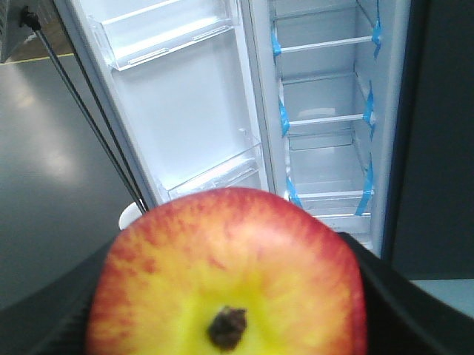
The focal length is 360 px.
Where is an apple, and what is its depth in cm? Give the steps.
Position in the image: (227, 270)
Edges: (102, 271), (358, 271)
Apparent size = 358 − 102 = 256 px
Real size ≈ 6.1 cm
Depth = focal length × real size / apparent size = 360 × 6.1 / 256 = 8.6 cm
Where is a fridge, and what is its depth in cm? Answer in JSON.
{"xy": [269, 95], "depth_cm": 103.6}
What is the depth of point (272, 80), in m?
1.065
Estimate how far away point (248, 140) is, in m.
0.968
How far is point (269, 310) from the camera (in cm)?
8.0
